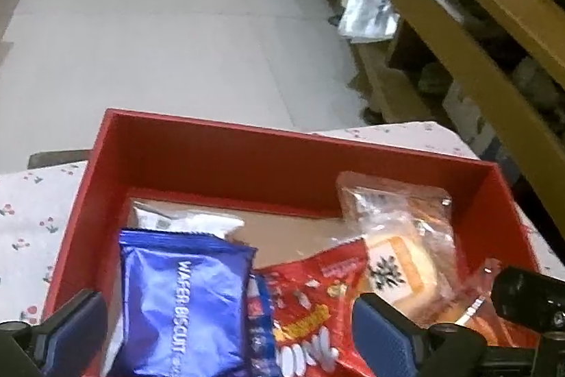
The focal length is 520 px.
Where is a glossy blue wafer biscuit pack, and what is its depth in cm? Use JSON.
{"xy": [183, 318], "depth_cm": 26.1}
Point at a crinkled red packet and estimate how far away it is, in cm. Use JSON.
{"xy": [310, 325], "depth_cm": 26.6}
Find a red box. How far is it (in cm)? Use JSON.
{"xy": [290, 160], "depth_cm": 34.9}
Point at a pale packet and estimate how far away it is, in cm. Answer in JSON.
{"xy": [180, 219], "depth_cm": 33.0}
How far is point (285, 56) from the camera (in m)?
1.116
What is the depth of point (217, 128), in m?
0.333
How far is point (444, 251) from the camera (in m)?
0.311
